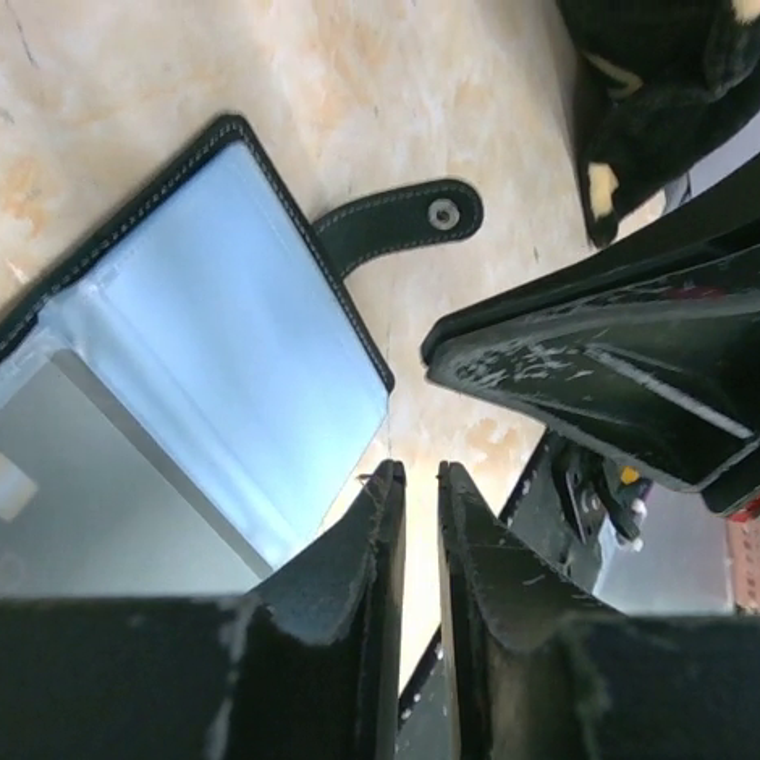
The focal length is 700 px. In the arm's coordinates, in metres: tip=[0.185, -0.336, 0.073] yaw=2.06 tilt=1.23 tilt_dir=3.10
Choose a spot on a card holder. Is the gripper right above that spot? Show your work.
Card holder: pixel (120, 461)
Where the gripper would land: (248, 472)
Error right in the picture ~ -0.036 m
Error up in the picture ~ 0.003 m
Picture right, in the arm's axes = (cos(yaw), sin(yaw)) = (cos(2.06), sin(2.06)) = (-0.470, 0.883)
Picture up, in the arm's axes = (-sin(yaw), cos(yaw)) = (-0.883, -0.470)
Move = error right * picture right + error up * picture up = -0.036 * (-0.470, 0.883) + 0.003 * (-0.883, -0.470) = (0.014, -0.033) m
Target = tip + move = (0.185, -0.336) + (0.014, -0.033) = (0.199, -0.369) m
Distance to move = sqrt(0.014**2 + (-0.033)**2) = 0.036 m
Lined up (within 0.02 m)? 0.036 >= 0.02, so no
